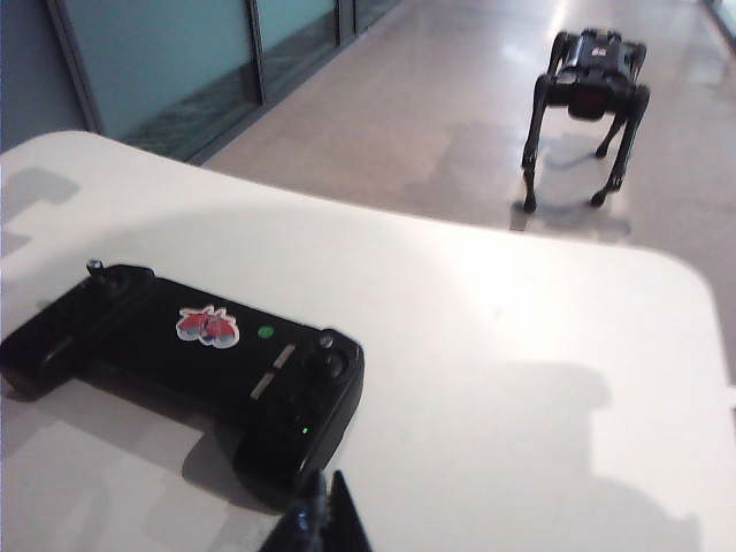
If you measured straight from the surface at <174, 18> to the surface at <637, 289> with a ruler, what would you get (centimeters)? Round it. It comes to 180 cm.
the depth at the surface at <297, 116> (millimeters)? Its depth is about 2397 mm.
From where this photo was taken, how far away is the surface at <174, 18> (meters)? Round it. Somewhere near 1.74 m.
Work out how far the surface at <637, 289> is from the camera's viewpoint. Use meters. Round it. Estimated at 0.43 m.
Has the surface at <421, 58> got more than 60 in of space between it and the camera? yes
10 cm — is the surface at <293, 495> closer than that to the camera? no
